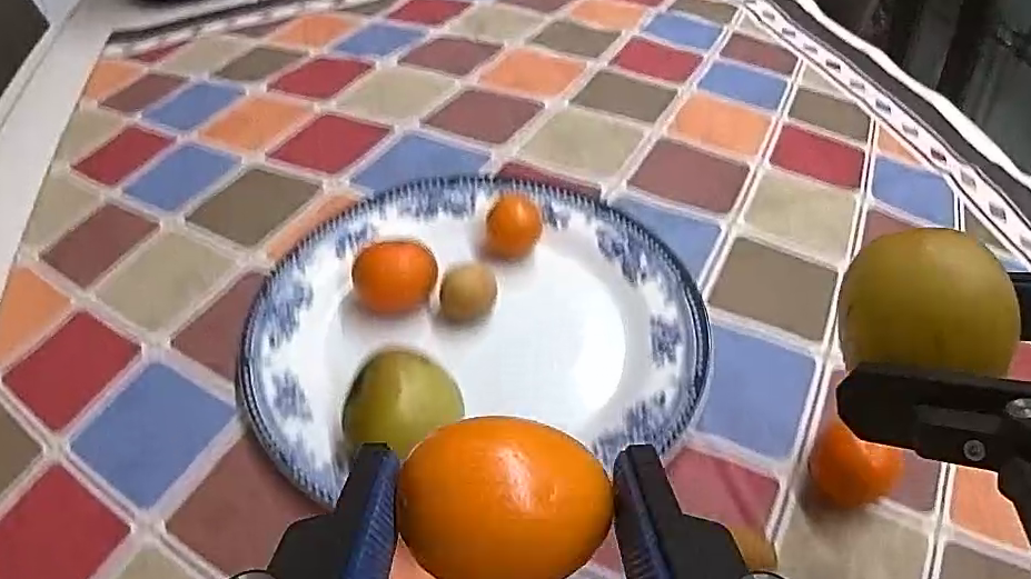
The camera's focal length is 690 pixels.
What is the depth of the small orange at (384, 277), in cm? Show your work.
True size ≈ 4.0 cm
Opposite edges: (352, 277), (437, 277)
Size in the image = 437 − 352 = 85 px
Distance from the camera = focal length × true size / size in the image = 690 × 4.0 / 85 = 32.5 cm
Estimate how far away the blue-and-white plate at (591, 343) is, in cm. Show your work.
True size ≈ 22.0 cm
Opposite edges: (241, 359), (702, 298)
Size in the image = √((702 − 241)² + (359 − 298)²) = 465 px
Distance from the camera = focal length × true size / size in the image = 690 × 22.0 / 465 = 32.6 cm
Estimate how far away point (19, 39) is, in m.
0.731
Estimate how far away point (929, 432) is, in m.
0.120
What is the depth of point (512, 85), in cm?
50.1
